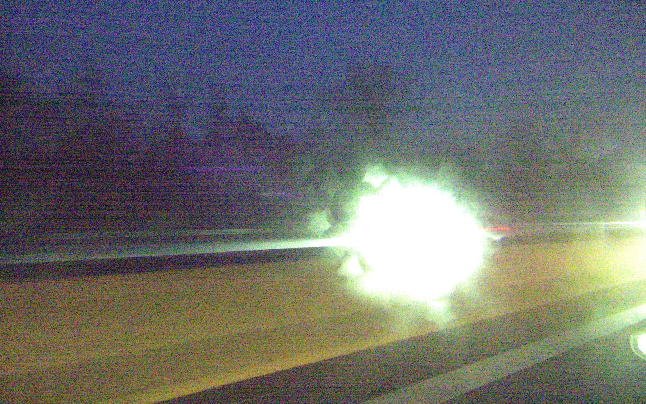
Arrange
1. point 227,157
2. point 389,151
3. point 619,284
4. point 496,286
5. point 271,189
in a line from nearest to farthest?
point 496,286 < point 619,284 < point 389,151 < point 227,157 < point 271,189

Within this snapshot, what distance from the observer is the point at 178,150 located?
188 feet

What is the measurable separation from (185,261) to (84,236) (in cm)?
1735

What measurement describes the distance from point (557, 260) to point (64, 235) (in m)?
20.8

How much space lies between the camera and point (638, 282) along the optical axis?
6.66m

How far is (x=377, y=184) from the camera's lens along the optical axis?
1739 inches

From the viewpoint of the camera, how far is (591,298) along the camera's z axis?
5720 mm

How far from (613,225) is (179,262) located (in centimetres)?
1376

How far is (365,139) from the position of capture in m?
44.0

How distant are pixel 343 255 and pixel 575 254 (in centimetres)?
530

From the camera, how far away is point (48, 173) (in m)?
57.6

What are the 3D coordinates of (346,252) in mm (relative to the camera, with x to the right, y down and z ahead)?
(240, 542, 3883)

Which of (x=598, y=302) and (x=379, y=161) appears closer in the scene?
(x=598, y=302)

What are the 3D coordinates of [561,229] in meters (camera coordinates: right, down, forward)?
(6.91, 0.71, 9.73)

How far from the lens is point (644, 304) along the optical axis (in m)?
5.26

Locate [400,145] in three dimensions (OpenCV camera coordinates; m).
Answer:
(9.88, -7.44, 43.90)

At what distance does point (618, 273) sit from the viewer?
6962mm

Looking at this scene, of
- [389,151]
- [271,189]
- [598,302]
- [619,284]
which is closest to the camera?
[598,302]

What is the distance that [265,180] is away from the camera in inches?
2366

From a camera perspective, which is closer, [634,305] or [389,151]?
[634,305]

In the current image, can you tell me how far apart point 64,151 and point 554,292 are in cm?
5450

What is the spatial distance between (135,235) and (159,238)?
3894 millimetres

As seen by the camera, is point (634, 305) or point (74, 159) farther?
point (74, 159)
